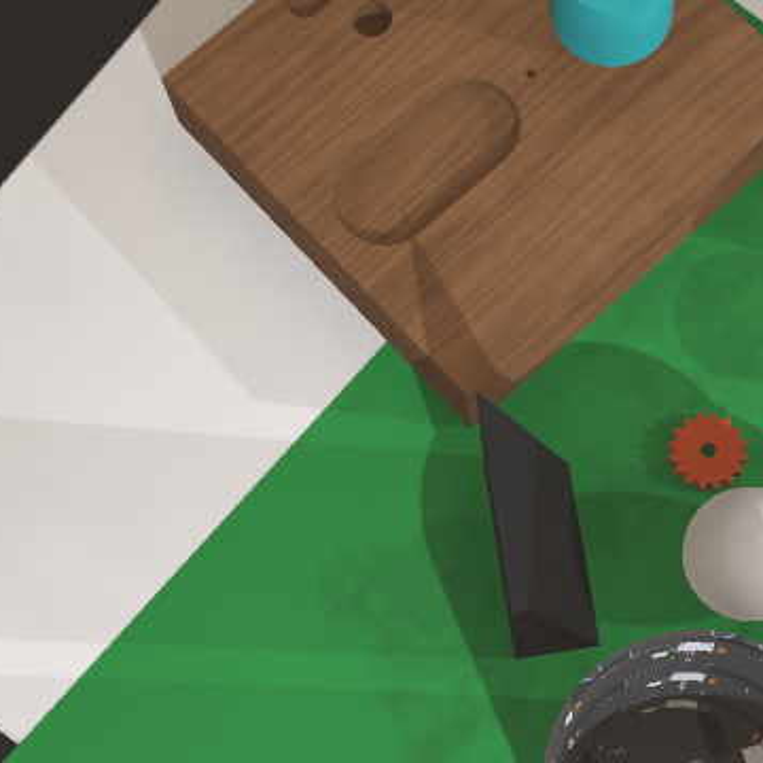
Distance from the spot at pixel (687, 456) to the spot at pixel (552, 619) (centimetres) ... 12
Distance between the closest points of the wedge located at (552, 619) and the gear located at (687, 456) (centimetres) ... 4
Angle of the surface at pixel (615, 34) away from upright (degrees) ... 0
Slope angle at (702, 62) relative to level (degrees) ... 0
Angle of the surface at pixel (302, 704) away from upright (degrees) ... 90
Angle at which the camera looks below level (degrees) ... 72
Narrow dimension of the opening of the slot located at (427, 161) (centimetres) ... 5
